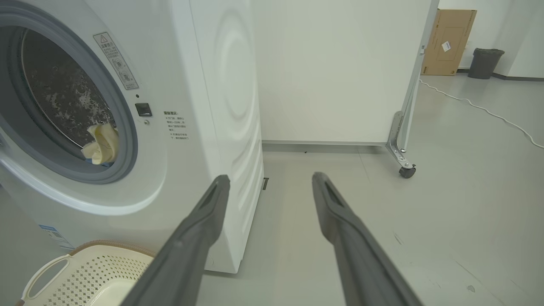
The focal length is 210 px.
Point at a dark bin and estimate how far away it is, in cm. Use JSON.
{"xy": [484, 63], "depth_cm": 227.3}
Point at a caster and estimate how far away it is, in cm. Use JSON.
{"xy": [405, 171], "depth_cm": 86.8}
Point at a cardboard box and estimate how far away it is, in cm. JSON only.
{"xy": [446, 42], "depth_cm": 211.9}
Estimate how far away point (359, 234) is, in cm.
7.5
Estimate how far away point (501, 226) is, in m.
0.641
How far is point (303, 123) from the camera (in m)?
0.975
